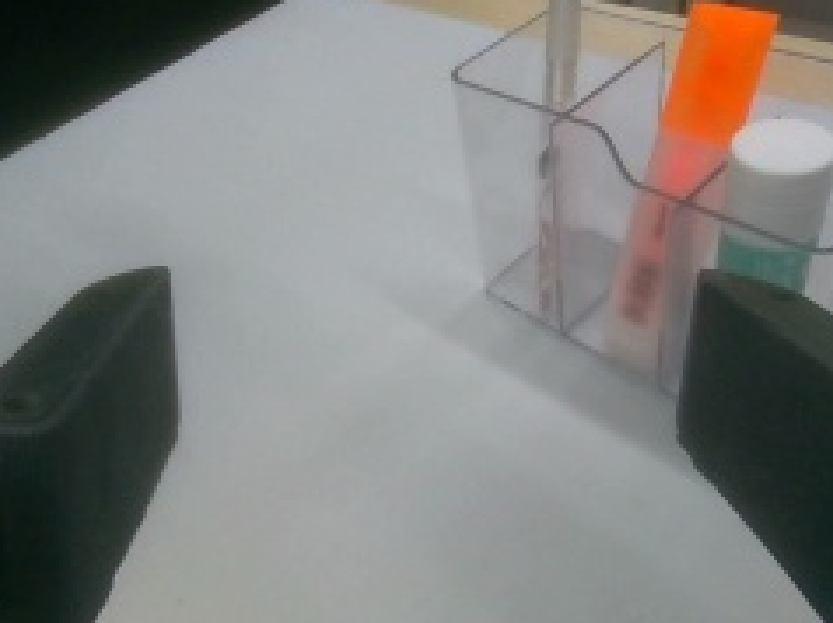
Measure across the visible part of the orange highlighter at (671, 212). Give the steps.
Real size ~ 12.0 cm
Edge pixels: (624, 363), (736, 9)
Size in the image = sqrt((736 - 624)**2 + (363 - 9)**2) = 371 px
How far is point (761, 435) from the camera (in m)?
0.083
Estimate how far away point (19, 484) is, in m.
0.064
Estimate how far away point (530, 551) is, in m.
0.233
